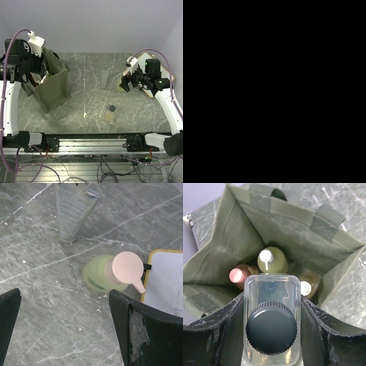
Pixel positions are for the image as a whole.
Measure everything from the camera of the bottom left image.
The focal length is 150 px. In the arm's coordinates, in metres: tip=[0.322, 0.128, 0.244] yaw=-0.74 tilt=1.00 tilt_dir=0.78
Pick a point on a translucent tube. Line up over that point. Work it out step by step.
Translucent tube: at (71, 213)
Spot straight below the gripper: (61, 290)
Offset right in the image ≈ 0.012 m
Offset up in the image ≈ 0.137 m
Image right, in the arm's axes = (cos(yaw), sin(yaw)) = (cos(-0.74), sin(-0.74)) = (0.738, -0.674)
Image up, in the arm's axes = (-sin(yaw), cos(yaw)) = (0.674, 0.738)
Move = offset right * image right + offset up * image up = 0.012 * (0.738, -0.674) + 0.137 * (0.674, 0.738) = (0.101, 0.093) m
Goal = tip + move = (0.322, 0.128) + (0.101, 0.093) = (0.423, 0.221) m
Length of the move = sqrt(0.101^2 + 0.093^2) = 0.137 m
Lined up to begin with (within 0.02 m)? 0.137 >= 0.02, so no
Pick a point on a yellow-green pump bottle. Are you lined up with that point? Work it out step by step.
Yellow-green pump bottle: at (101, 274)
Spot straight below the gripper: (61, 290)
Offset right in the image ≈ 0.065 m
Offset up in the image ≈ 0.028 m
Image right, in the arm's axes = (cos(yaw), sin(yaw)) = (cos(-0.74), sin(-0.74)) = (0.738, -0.674)
Image up, in the arm's axes = (-sin(yaw), cos(yaw)) = (0.674, 0.738)
Move = offset right * image right + offset up * image up = 0.065 * (0.738, -0.674) + 0.028 * (0.674, 0.738) = (0.067, -0.023) m
Goal = tip + move = (0.322, 0.128) + (0.067, -0.023) = (0.389, 0.105) m
Length of the move = sqrt(0.067^2 + (-0.023)^2) = 0.071 m
Lined up (within 0.02 m)? 0.071 >= 0.02, so no
